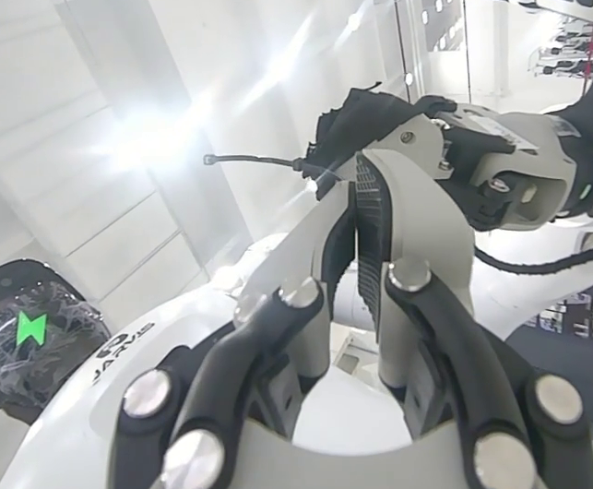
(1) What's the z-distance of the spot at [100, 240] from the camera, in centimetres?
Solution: Approximately 474.6 centimetres
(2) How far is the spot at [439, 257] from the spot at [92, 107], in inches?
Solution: Approximately 188.2 inches
